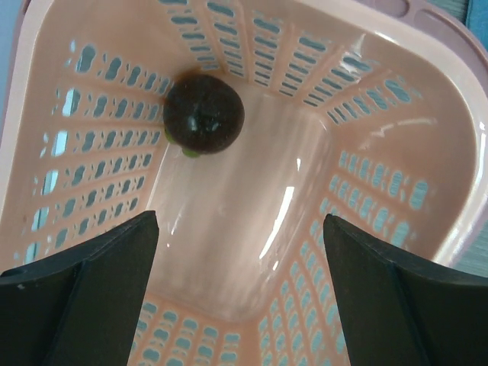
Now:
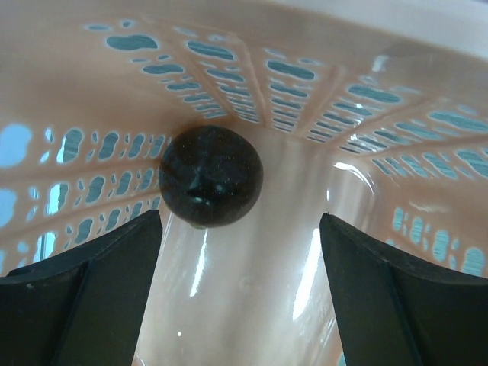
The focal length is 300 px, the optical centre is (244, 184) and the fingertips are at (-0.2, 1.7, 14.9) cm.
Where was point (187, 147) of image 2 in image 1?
[188, 87]
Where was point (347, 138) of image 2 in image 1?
[308, 90]
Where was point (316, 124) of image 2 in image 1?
[285, 76]
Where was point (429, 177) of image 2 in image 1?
[368, 124]
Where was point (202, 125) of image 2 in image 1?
[199, 74]
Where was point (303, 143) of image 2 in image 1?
[277, 97]
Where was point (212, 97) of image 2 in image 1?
[211, 48]
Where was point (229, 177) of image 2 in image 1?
[219, 112]
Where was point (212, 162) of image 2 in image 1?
[207, 99]
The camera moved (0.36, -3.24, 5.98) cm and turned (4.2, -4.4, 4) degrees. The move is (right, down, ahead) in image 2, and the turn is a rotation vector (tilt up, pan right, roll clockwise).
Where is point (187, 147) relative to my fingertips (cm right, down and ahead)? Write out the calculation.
Match in image 1: (188, 87)
Lens distortion: small
Without the rotation = (188, 87) rotated by (-4.2, 4.4, -4) degrees = (207, 115)
Shift in y = 115 − 147 = -32 px
Pixels from centre = 115 − 184 = -69 px
Depth = (focal length × move down − pixels from centre × move ahead) ÷ shift = (300 × (-3.24) − (-69) × 5.98) ÷ (-32) = (-972 − (-412.62)) ÷ (-32) = -559.38 ÷ (-32) = 17.5 cm
Right of the camera = (x − centre x) × depth ÷ focal length = (187 − 244) × 17.5 ÷ 300 = -3.3 cm
Down from the camera = (y − centre y) × depth ÷ focal length = (147 − 184) × 17.5 ÷ 300 = -2.2 cm
From the fingertips = (right, down, depth) − fingertips = (-3.3, -2.2, 17.5) − (-0.2, 1.7, 14.9) = (-3.1, -3.9, 2.6) cm
Would the fingertips close on that exact spot? no
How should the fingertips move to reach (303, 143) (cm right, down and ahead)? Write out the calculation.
Match in image 1: (277, 97)
Lens distortion: small
Without the rotation = (277, 97) rotated by (-4.2, 4.4, -4) degrees = (294, 117)
Shift in y = 117 − 143 = -26 px
Pixels from centre = 117 − 184 = -67 px
Depth = (focal length × move down − pixels from centre × move ahead) ÷ shift = (300 × (-3.24) − (-67) × 5.98) ÷ (-26) = (-972 − (-400.66)) ÷ (-26) = -571.34 ÷ (-26) = 22.0 cm
Right of the camera = (x − centre x) × depth ÷ focal length = (303 − 244) × 22.0 ÷ 300 = 4.3 cm
Down from the camera = (y − centre y) × depth ÷ focal length = (143 − 184) × 22.0 ÷ 300 = -3.0 cm
From the fingertips = (right, down, depth) − fingertips = (4.3, -3.0, 22.0) − (-0.2, 1.7, 14.9) = (4.5, -4.7, 7.1) cm
Would the fingertips close on that exact spot? no
